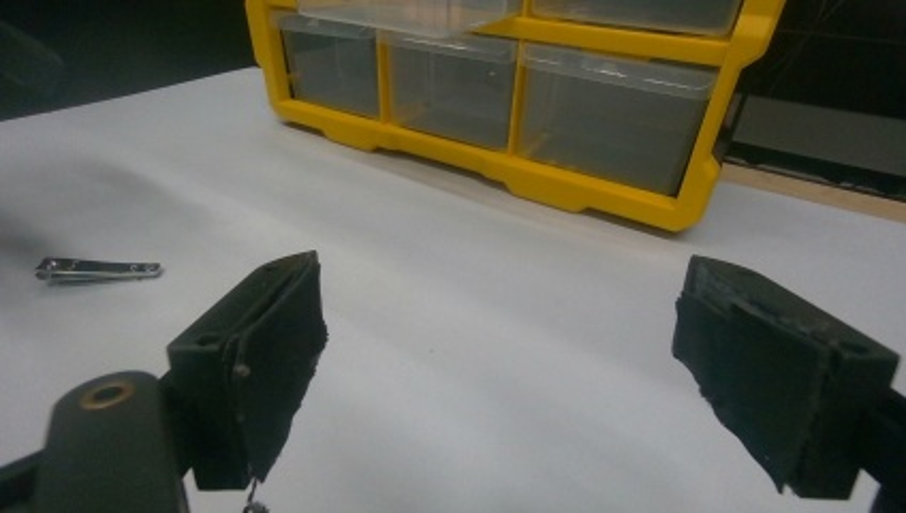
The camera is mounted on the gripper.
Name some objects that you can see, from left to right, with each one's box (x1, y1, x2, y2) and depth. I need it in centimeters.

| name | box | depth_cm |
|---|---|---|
| silver nail clipper | [34, 256, 162, 284] | 24.4 |
| yellow storage drawer cabinet | [246, 0, 784, 231] | 28.8 |

